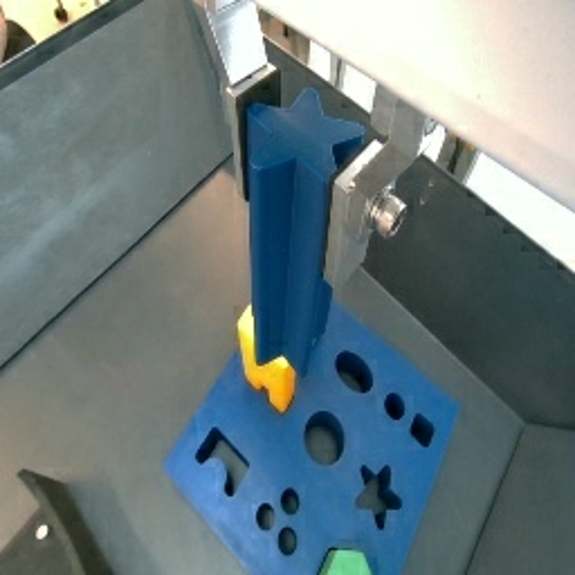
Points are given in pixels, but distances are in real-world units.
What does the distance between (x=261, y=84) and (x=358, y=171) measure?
53 millimetres

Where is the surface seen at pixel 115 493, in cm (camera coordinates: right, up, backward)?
(-18.6, -17.4, -39.1)

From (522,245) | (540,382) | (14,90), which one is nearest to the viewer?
(522,245)

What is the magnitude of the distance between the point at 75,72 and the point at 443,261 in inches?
20.13

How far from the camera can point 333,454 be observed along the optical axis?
1.322ft

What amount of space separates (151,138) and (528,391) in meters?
0.558

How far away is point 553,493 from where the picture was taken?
1.164 ft

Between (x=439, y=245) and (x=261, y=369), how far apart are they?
243 millimetres

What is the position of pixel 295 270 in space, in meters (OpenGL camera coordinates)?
(0.006, 0.005, -0.143)

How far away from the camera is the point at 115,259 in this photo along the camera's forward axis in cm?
50.2

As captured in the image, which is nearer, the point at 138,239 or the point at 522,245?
the point at 522,245

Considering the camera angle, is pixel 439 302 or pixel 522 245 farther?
pixel 439 302

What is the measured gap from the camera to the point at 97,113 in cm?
48.1

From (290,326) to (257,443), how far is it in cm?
23.1

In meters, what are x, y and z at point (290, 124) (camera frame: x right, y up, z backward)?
(0.004, 0.046, -0.131)

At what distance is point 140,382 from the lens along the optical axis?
44.0 cm

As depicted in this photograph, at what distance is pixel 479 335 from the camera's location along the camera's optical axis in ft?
1.383

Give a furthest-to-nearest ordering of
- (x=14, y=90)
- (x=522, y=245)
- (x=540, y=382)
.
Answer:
(x=14, y=90)
(x=540, y=382)
(x=522, y=245)

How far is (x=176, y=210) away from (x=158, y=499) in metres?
0.311

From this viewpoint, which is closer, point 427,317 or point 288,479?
point 288,479

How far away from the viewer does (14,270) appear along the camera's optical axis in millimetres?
441

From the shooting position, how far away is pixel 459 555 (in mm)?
372

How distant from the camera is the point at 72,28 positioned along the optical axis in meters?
0.473
